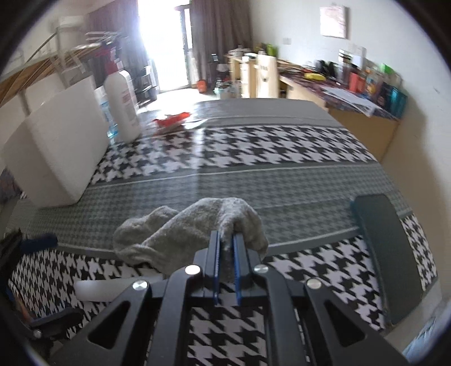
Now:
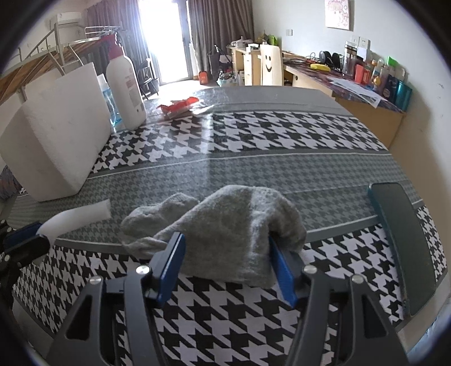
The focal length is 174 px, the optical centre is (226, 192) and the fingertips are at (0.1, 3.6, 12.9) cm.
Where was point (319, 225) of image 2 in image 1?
[296, 238]
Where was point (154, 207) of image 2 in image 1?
[141, 219]
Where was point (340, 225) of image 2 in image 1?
[317, 237]
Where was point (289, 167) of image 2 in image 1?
[272, 182]
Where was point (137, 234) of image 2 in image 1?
[127, 243]
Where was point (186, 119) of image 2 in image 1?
[179, 133]
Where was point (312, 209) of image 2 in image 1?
[291, 222]
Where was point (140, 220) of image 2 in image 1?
[129, 231]
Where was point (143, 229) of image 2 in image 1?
[131, 238]
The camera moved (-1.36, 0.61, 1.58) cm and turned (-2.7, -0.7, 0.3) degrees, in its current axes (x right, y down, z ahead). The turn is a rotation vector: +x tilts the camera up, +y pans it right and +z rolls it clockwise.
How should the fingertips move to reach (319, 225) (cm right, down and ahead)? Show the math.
In image 1: (296, 238)
Lens distortion: too large to triangulate
Estimated depth ≈ 13.7 cm
Right of the camera ≈ 8.4 cm
Down from the camera ≈ 3.0 cm
Offset = (right, down, depth) - fingertips = (8.4, 3.0, 13.7) - (0.1, 3.6, 12.9) = (8.3, -0.6, 0.8) cm
Would the fingertips close on that exact spot? no
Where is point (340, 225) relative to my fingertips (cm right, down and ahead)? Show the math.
In image 1: (317, 237)
Lens distortion: too large to triangulate
Estimated depth ≈ 13.5 cm
Right of the camera ≈ 10.7 cm
Down from the camera ≈ 3.1 cm
Offset = (right, down, depth) - fingertips = (10.7, 3.1, 13.5) - (0.1, 3.6, 12.9) = (10.6, -0.5, 0.6) cm
Would the fingertips close on that exact spot? no
